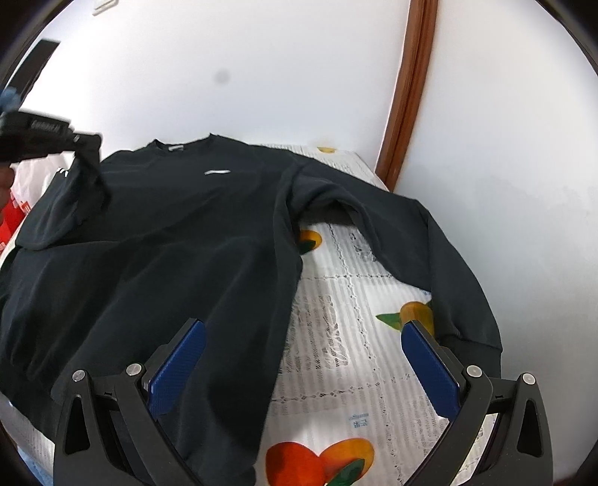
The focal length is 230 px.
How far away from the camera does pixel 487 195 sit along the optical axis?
0.309 m

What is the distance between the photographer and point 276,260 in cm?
22.1

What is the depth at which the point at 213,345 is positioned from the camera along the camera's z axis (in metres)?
0.159

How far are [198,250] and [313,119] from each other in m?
0.468

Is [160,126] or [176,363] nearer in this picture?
[176,363]

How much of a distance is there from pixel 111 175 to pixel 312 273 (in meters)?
0.479

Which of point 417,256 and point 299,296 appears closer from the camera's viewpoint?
point 299,296

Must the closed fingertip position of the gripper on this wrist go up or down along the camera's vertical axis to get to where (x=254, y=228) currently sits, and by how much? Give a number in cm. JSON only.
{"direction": "up", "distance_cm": 6.7}

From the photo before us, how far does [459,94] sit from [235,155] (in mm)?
493

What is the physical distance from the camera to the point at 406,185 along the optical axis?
0.561m

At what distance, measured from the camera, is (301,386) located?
165 millimetres

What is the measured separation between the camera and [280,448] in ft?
0.413

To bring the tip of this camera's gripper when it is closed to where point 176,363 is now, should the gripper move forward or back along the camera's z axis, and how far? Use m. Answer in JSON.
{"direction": "back", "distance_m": 0.054}

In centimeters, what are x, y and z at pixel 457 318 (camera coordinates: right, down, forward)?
(16.7, 7.0, 20.4)

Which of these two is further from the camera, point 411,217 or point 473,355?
point 411,217

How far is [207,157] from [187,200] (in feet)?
0.545

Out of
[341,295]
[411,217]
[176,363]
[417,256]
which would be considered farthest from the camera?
[411,217]

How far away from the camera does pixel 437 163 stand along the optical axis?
42.8 cm

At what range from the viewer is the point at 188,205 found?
0.306 metres

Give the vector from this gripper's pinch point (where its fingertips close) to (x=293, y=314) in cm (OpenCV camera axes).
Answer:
(-1.1, 2.0, 8.4)

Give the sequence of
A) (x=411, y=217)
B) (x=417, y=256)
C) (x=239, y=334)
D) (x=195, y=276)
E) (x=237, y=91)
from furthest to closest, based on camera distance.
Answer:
(x=237, y=91), (x=411, y=217), (x=417, y=256), (x=195, y=276), (x=239, y=334)

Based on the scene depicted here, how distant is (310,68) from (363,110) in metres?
0.178

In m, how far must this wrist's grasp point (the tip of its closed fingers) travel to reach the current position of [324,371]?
0.080

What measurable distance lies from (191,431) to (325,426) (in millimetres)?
100

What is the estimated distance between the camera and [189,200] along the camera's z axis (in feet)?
1.035

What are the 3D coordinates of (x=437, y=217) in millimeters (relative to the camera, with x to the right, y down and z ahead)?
(304, -83, 456)

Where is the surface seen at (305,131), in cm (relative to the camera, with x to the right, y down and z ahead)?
(0.4, -32.0, 54.5)
